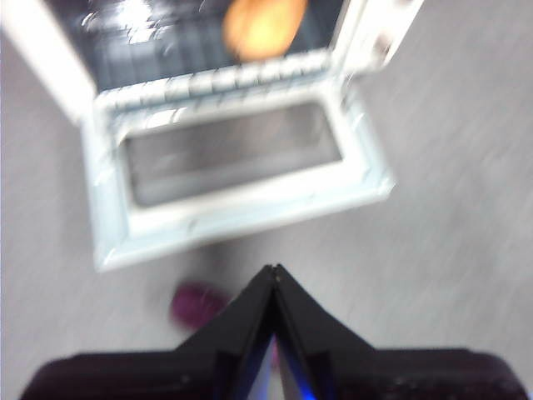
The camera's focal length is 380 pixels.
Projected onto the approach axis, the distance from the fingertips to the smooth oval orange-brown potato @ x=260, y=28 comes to 291 mm.
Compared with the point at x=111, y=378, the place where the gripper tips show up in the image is higher.
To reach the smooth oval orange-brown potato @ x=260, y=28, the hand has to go left.
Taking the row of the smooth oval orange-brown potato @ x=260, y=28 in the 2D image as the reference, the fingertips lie below it.
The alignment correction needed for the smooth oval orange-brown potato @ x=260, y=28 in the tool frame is 13 mm to the left and 98 mm up.
